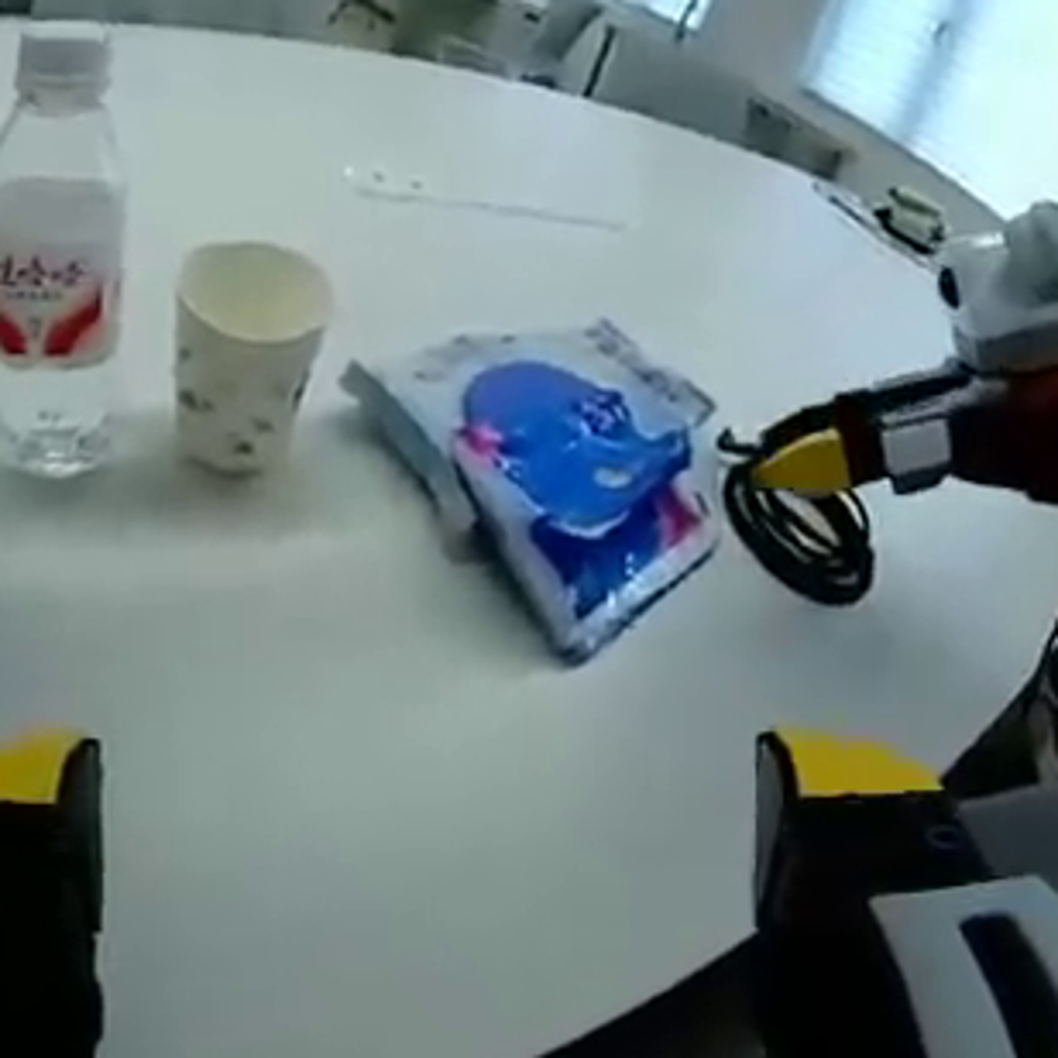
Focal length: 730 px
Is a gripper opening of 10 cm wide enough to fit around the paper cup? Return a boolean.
True
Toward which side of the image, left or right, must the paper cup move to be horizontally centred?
right
